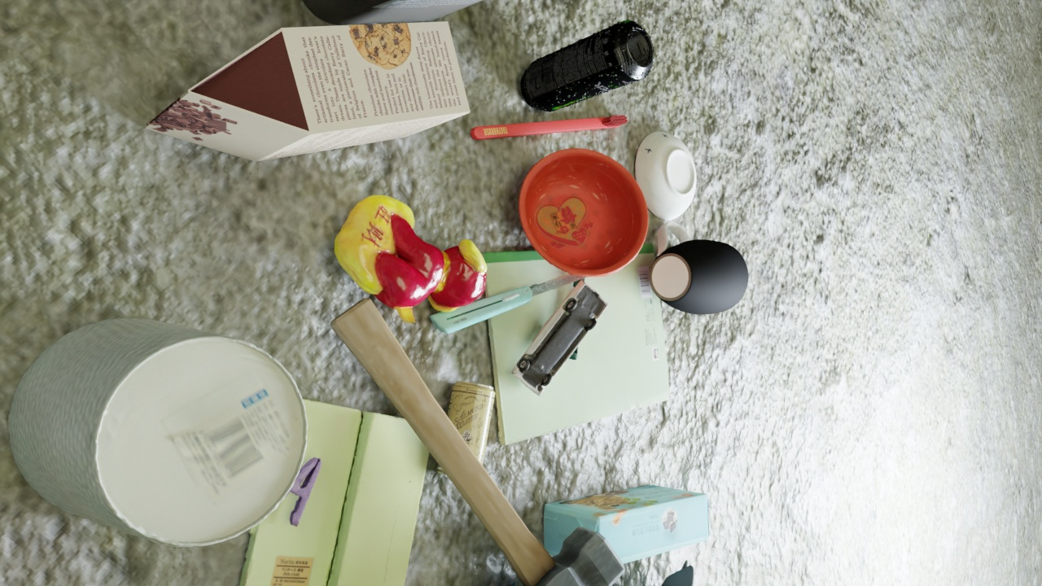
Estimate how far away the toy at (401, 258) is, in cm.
60.9
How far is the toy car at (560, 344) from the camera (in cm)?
71.2
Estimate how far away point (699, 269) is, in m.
0.791
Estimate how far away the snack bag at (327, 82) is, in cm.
54.0
